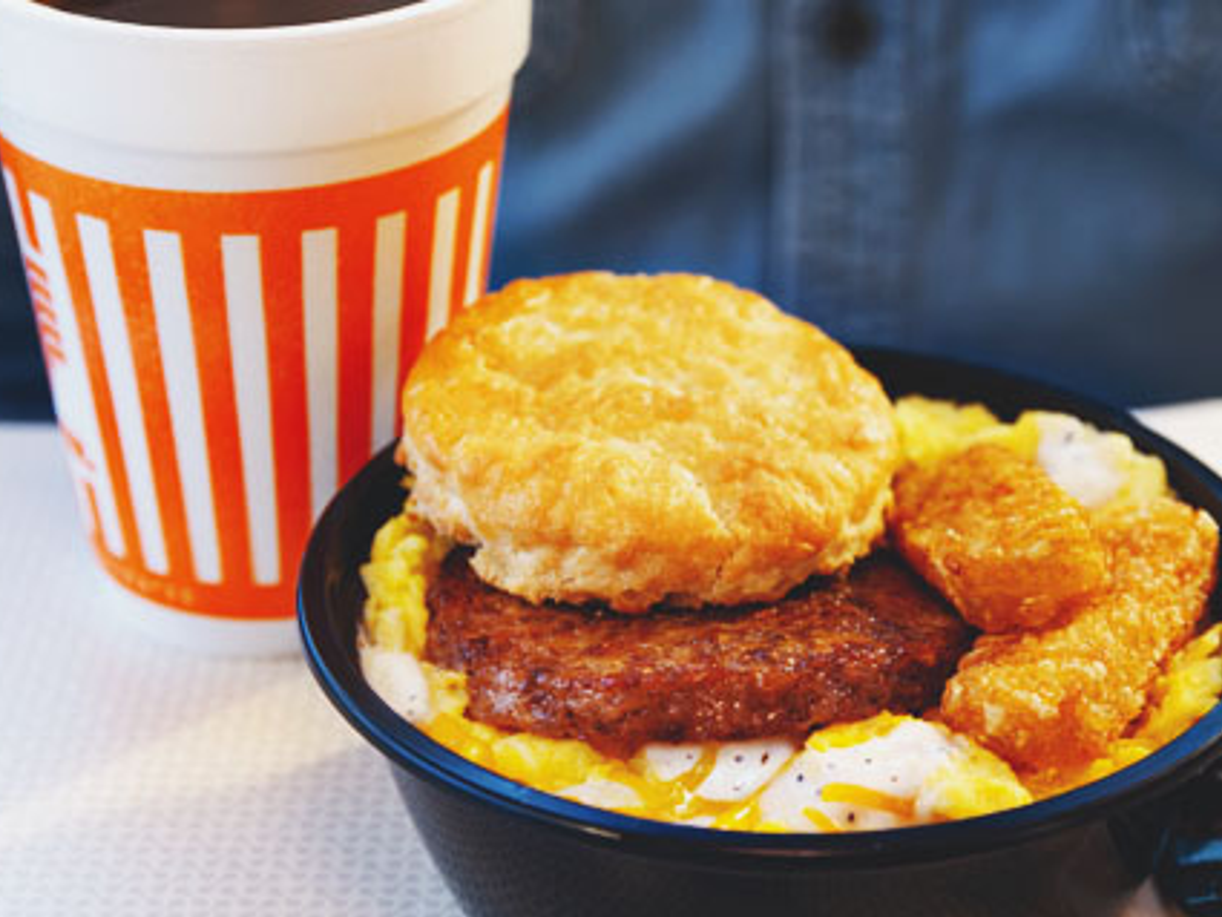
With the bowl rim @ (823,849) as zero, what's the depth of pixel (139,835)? Just about 8 cm.
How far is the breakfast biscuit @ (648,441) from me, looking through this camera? Somewhere near 48 cm.
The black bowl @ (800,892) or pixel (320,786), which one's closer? The black bowl @ (800,892) is in front.
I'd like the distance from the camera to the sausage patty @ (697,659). The depth is 46 cm.
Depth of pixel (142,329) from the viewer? Looks like 51 cm.
